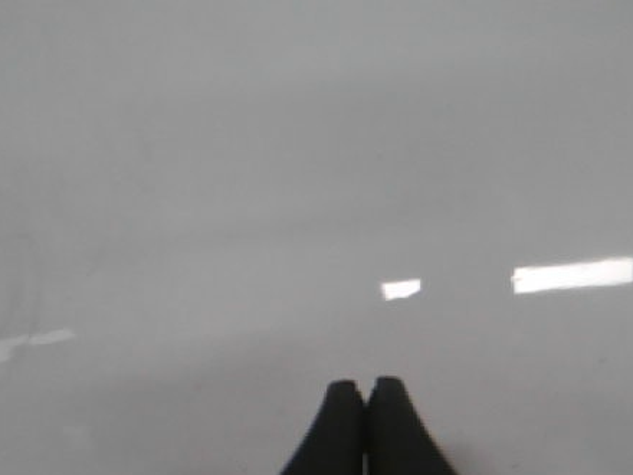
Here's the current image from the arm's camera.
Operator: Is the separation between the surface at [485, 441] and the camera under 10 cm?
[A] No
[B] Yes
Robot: A
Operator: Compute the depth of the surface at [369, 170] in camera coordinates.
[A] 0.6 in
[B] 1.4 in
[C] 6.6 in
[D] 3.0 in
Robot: C
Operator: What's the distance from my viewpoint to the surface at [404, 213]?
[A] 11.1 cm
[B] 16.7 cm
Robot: B
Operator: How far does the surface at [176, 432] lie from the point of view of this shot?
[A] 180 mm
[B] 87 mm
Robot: A
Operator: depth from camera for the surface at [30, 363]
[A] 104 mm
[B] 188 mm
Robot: B
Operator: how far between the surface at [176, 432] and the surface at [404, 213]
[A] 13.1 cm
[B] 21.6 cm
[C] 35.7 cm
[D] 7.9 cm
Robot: D
